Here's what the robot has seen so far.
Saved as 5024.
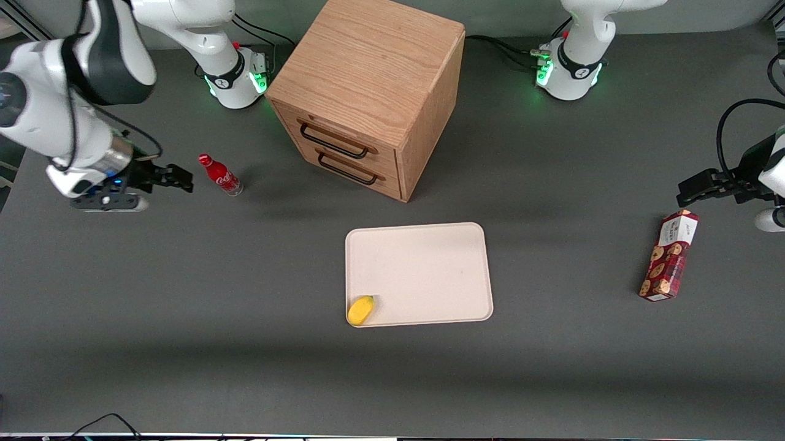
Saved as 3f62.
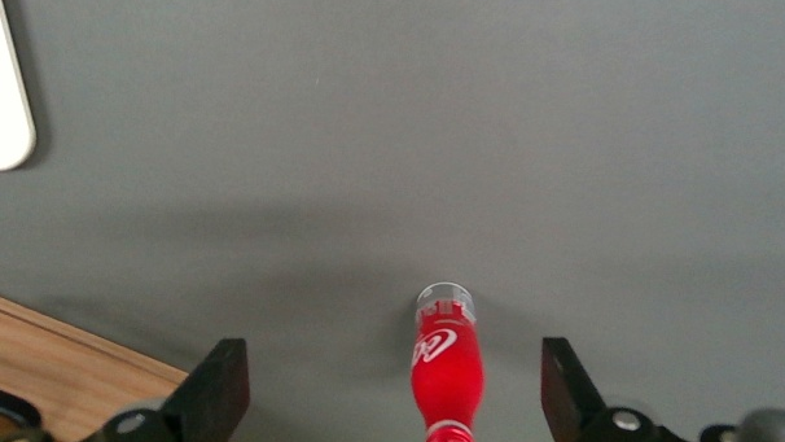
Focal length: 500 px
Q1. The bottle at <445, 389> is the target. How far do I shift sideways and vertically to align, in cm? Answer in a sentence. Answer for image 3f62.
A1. Translate 2.5 cm right and 10.5 cm down.

